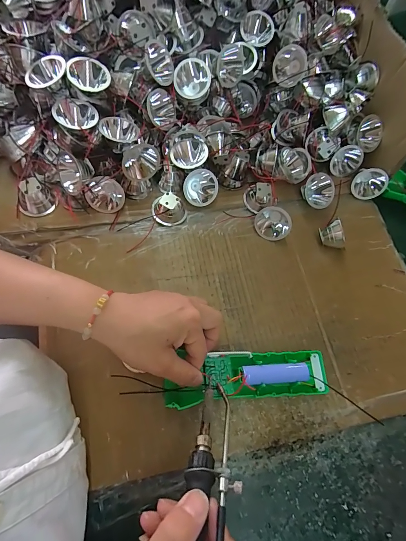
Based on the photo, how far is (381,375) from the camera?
30.8 cm

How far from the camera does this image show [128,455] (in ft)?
0.90

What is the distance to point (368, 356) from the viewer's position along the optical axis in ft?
1.04

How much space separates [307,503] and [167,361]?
187 millimetres

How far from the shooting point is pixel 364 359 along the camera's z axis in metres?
0.32

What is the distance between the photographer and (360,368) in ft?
1.02

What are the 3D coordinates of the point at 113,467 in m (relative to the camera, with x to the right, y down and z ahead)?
(-0.081, 0.179, 0.270)

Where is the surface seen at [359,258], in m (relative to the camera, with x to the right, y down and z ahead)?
(0.190, -0.014, 0.361)

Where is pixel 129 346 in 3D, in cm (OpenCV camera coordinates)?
(-5.7, 5.9, 23.1)

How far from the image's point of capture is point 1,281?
23.1cm

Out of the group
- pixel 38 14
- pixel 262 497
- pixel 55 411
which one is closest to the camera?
pixel 55 411

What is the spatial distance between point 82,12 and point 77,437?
0.41m

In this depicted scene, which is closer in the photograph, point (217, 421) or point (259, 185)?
point (217, 421)

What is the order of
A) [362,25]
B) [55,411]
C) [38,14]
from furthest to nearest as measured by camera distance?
1. [362,25]
2. [38,14]
3. [55,411]

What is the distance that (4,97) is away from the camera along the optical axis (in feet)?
1.08

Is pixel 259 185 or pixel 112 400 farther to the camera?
pixel 259 185

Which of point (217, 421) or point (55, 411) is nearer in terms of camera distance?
point (55, 411)

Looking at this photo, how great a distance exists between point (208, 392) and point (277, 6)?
445mm

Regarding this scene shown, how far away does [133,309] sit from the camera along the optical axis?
0.24 m

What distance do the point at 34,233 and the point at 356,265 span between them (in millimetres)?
377

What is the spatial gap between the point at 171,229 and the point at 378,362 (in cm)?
27.2

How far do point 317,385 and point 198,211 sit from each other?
236 mm

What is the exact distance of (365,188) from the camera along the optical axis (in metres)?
0.39
